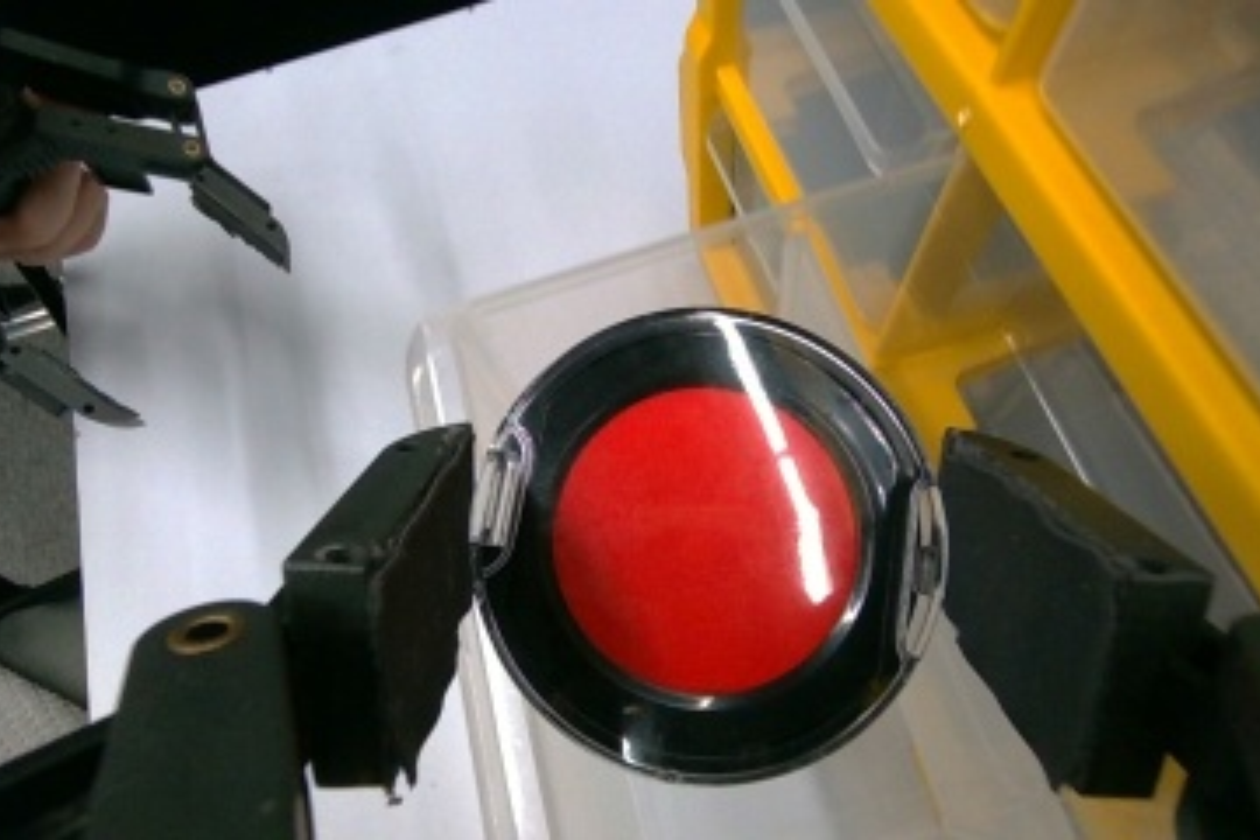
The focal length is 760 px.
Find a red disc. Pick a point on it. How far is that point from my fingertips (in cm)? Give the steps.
Where the fingertips would meet: at (688, 478), depth ≈ 11.2 cm
Red disc: at (705, 519), depth ≈ 9.5 cm
Forward = object depth − fingertip depth = 9.5 − 11.2 = -1.7 cm
Right of the fingertips ≈ 0.1 cm
Down from the fingertips ≈ 0.4 cm
Straight-line distance = √(forward² + right² + down²) = √((-1.7)² + 0.1² + 0.4²) = 1.7 cm
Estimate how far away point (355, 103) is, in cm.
43.3
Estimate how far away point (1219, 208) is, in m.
0.105
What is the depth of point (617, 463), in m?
0.096
